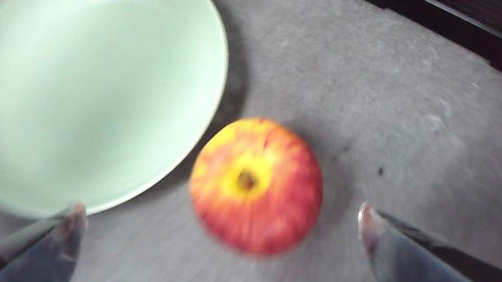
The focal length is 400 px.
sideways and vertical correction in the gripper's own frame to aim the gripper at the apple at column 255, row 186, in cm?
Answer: 1.5 right and 2.1 down
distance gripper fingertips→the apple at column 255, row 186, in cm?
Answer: 6.5
